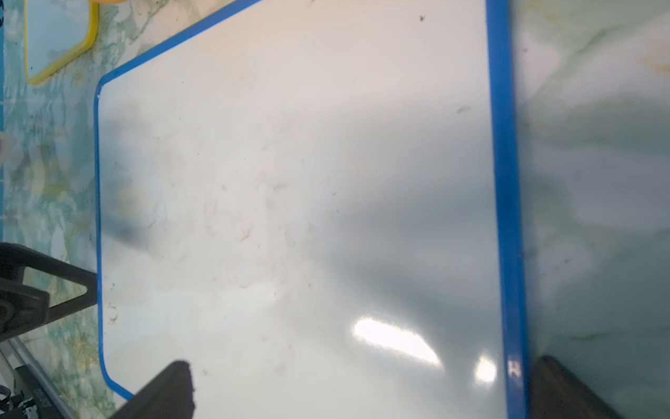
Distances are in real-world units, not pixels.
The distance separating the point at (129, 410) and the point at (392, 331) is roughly 7.7 cm.
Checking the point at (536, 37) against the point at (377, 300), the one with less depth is the point at (536, 37).
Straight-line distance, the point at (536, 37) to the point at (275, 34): 10.3 cm.
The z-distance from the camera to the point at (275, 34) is 15.0 cm.
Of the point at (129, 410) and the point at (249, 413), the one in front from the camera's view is the point at (129, 410).
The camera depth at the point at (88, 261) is 28.5 cm.
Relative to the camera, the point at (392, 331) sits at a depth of 12.4 cm.
